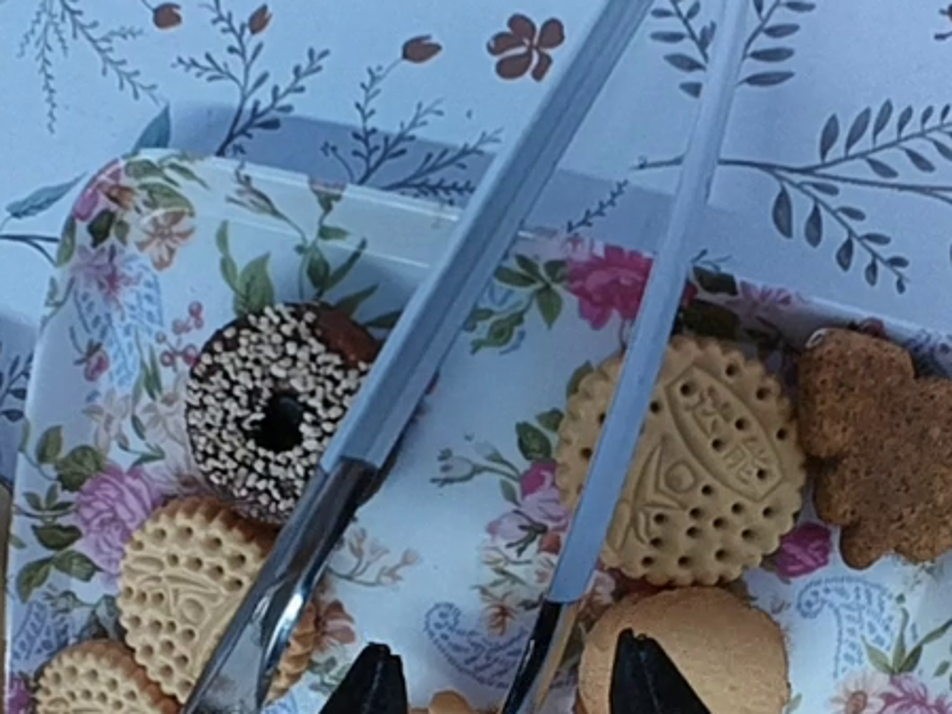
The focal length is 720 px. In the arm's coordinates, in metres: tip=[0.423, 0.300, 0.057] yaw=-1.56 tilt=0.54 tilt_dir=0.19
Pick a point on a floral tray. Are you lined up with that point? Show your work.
Floral tray: at (179, 242)
Going straight down, the gripper lands at: (530, 583)
Error right in the image ~ -0.077 m
Error up in the image ~ 0.073 m
Image right, in the arm's axes = (cos(yaw), sin(yaw)) = (cos(-1.56), sin(-1.56)) = (0.011, -1.000)
Image up, in the arm's axes = (-sin(yaw), cos(yaw)) = (1.000, 0.011)
Move = error right * image right + error up * image up = -0.077 * (0.011, -1.000) + 0.073 * (1.000, 0.011) = (0.072, 0.078) m
New position = tip + move = (0.423, 0.300) + (0.072, 0.078) = (0.495, 0.378) m
Distance to move = sqrt(0.072**2 + 0.078**2) = 0.106 m
Lined up (within 0.02 m)? 0.106 >= 0.02, so no
